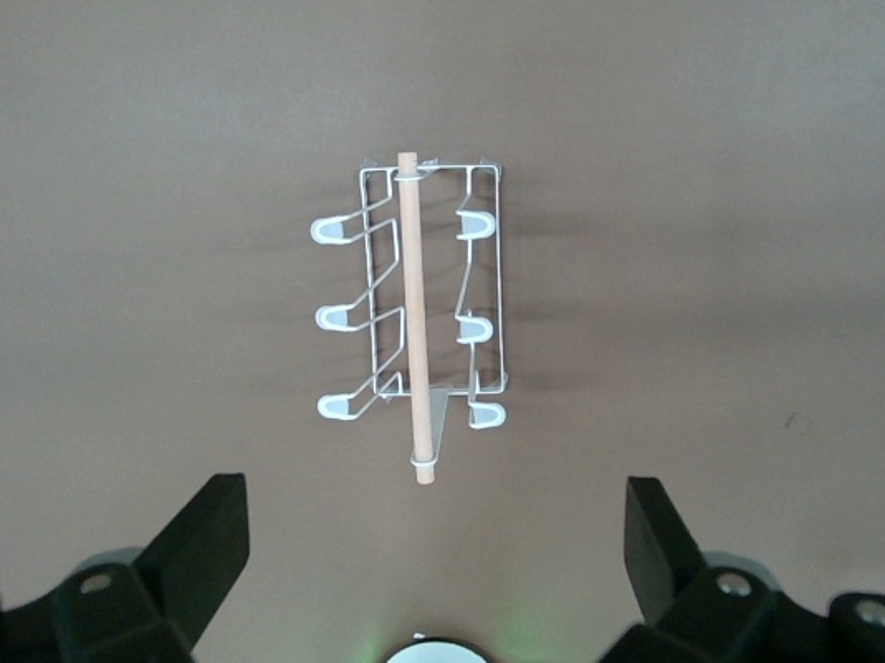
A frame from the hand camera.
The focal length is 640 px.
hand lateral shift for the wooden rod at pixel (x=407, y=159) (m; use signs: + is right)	-0.038
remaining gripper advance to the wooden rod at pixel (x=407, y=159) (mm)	291
